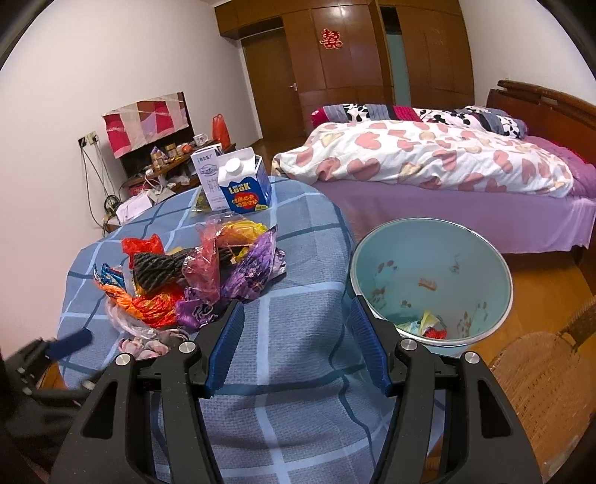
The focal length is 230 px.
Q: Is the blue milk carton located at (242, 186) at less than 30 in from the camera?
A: yes
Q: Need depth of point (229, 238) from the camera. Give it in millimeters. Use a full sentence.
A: Point (229, 238) has a depth from the camera of 310 mm.
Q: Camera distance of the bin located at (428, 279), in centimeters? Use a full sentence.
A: Along the camera's viewing axis, the bin located at (428, 279) is 36.5 cm out.
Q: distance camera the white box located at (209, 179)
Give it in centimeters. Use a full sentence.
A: The estimated depth of the white box located at (209, 179) from the camera is 41.8 cm.
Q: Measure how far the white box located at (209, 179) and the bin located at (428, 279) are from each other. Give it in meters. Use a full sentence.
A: The white box located at (209, 179) and the bin located at (428, 279) sit about 0.456 m from each other.
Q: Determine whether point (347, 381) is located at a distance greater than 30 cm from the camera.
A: no
